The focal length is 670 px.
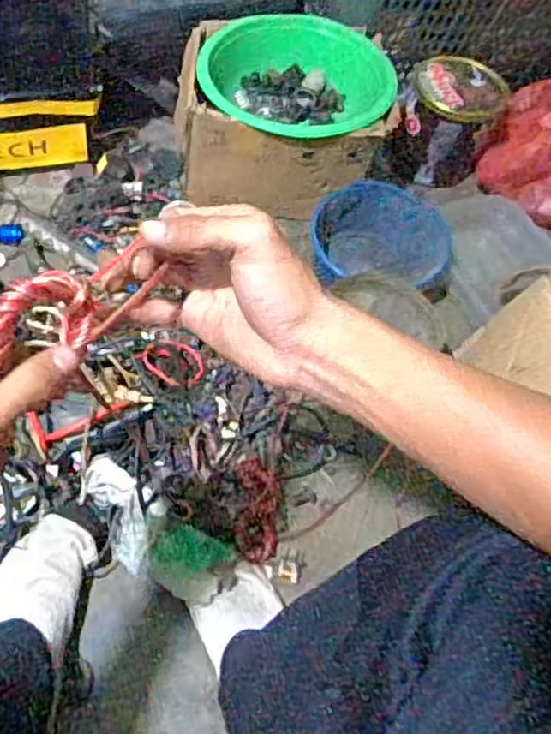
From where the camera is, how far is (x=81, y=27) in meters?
0.85

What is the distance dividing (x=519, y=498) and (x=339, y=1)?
3.003 feet

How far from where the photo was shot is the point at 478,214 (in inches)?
43.37

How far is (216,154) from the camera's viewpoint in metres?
0.92

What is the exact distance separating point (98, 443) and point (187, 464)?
0.11 meters

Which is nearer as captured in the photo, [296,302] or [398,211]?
[296,302]

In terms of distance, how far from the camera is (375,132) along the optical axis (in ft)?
2.92

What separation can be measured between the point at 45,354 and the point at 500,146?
98.4 centimetres

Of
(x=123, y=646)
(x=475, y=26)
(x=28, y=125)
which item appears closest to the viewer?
(x=123, y=646)

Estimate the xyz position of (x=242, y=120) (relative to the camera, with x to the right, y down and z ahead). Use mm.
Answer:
(-43, -330, 854)

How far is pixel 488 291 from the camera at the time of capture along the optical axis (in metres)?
1.11

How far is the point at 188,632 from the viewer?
0.73 metres

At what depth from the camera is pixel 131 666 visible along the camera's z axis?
28.67 inches

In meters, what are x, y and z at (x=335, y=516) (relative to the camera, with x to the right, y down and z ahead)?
(0.065, 0.172, 0.851)

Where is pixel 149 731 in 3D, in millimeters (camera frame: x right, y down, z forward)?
(-132, 358, 713)

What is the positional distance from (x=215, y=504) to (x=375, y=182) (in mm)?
546

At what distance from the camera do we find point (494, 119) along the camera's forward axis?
1.07m

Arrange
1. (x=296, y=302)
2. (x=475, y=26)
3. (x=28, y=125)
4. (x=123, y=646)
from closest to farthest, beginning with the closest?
1. (x=296, y=302)
2. (x=123, y=646)
3. (x=28, y=125)
4. (x=475, y=26)

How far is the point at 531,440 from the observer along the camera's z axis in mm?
335

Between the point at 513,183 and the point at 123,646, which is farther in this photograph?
the point at 513,183

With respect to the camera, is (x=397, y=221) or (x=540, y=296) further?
(x=397, y=221)

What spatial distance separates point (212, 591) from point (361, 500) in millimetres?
218

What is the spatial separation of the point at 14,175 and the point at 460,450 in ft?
3.00
